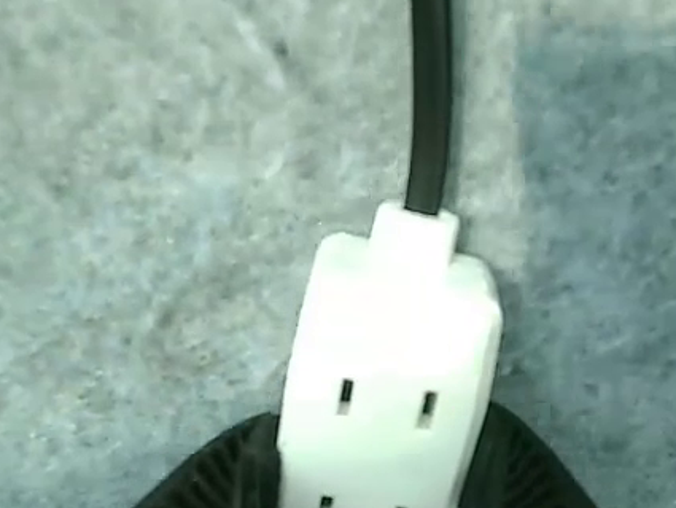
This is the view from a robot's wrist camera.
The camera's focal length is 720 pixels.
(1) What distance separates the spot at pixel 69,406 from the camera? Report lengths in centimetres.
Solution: 12.9 cm
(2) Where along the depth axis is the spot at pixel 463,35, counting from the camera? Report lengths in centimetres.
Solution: 10.2 cm
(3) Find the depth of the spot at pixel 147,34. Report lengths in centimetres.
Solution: 10.3 cm
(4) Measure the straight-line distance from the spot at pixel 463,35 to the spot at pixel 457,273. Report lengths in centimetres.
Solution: 3.3 cm
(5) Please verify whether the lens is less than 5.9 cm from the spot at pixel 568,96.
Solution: No
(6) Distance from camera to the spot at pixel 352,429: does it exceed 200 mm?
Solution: No
